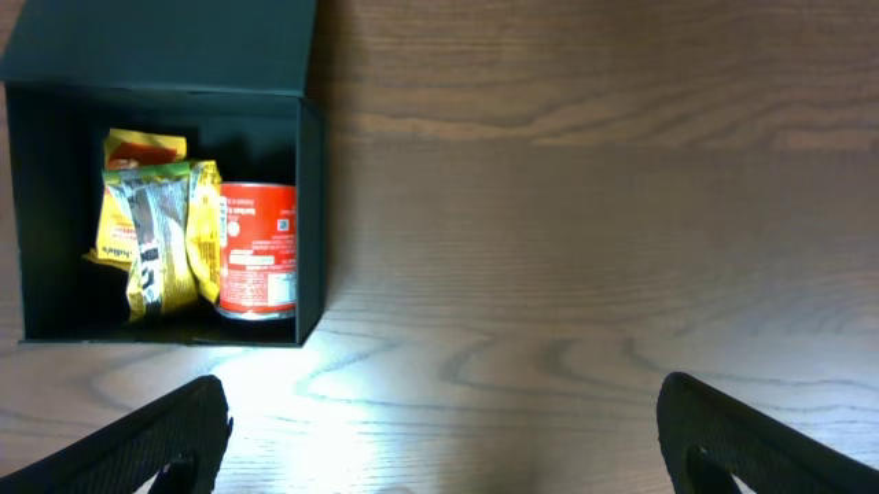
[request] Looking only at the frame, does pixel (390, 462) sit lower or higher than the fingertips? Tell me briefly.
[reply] Pixel (390, 462) is lower in the frame.
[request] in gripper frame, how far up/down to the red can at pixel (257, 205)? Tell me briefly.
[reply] Go 38 mm down.
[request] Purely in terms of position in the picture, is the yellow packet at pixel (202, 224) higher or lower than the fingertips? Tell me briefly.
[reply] In the picture, the yellow packet at pixel (202, 224) appears higher than the fingertips.
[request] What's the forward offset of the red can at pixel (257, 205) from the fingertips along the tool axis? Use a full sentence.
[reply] The forward distance from the fingertips along the approach axis to the red can is 236 mm.
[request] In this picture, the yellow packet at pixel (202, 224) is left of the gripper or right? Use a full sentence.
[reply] In the photo, the yellow packet at pixel (202, 224) is found to the left of the gripper.
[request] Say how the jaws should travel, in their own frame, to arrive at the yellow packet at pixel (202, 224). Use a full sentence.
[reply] The gripper should go 185 mm left, 59 mm down and 251 mm forward.
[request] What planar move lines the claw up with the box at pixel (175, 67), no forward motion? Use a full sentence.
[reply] To line the gripper up with the box, it should move 177 mm left and 56 mm up.
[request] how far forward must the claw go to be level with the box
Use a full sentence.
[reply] Ignoring sideways offset, the box is ahead of the fingertips along the approach axis by 246 mm.
